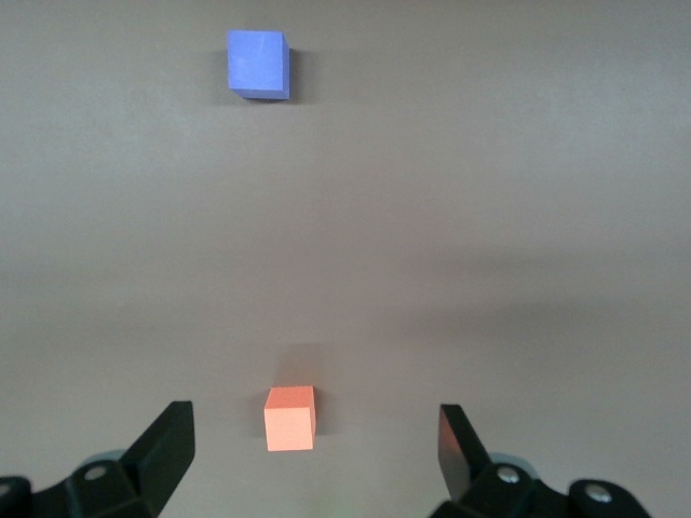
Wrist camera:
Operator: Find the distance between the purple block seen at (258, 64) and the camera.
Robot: That's 45.0 cm.
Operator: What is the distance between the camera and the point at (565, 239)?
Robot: Approximately 55.5 cm.
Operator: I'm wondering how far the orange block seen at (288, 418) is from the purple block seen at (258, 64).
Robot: About 43.0 cm, straight-line.
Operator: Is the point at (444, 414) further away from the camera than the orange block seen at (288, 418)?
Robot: No.
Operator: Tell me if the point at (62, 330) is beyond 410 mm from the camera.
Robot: Yes.
